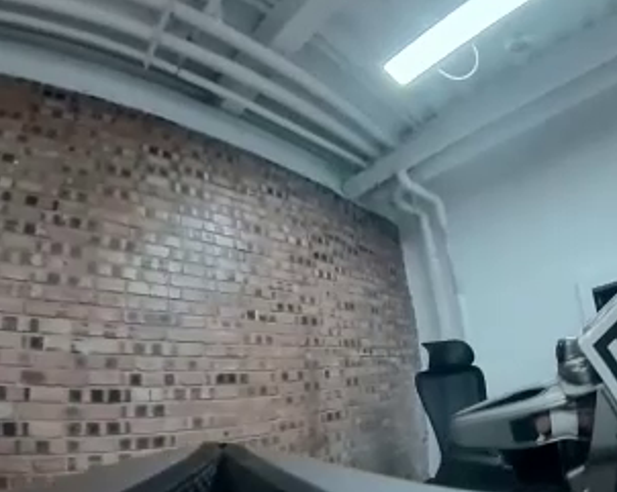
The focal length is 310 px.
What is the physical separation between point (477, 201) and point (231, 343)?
2.270m

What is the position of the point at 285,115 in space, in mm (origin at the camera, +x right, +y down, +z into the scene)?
(-126, -865, 2021)

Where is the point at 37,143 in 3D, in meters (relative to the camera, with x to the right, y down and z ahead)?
(-1.057, -0.473, 0.934)

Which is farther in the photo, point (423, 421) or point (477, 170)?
point (477, 170)

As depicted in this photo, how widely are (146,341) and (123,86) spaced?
1314mm

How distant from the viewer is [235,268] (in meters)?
1.465

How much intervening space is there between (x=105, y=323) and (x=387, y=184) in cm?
224.0

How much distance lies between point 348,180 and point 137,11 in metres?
1.820

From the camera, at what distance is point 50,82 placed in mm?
1047

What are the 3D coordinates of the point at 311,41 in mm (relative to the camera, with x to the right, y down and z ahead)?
(79, -1288, 1857)

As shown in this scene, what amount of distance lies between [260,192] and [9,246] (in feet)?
4.317

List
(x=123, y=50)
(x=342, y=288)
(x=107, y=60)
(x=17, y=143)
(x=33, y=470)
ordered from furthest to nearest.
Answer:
(x=342, y=288) > (x=107, y=60) > (x=123, y=50) > (x=17, y=143) > (x=33, y=470)

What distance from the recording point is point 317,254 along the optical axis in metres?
1.983

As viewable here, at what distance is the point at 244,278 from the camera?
4.851ft

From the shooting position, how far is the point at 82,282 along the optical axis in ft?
2.973

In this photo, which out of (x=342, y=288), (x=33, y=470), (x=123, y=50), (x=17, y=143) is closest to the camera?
(x=33, y=470)

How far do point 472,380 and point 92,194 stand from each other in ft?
6.794

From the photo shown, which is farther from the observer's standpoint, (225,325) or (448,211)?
(448,211)

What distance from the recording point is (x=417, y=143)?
7.260ft

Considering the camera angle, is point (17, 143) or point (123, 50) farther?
point (123, 50)

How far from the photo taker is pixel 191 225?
1359mm

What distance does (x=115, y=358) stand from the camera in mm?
900

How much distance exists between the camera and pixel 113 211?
1096 mm
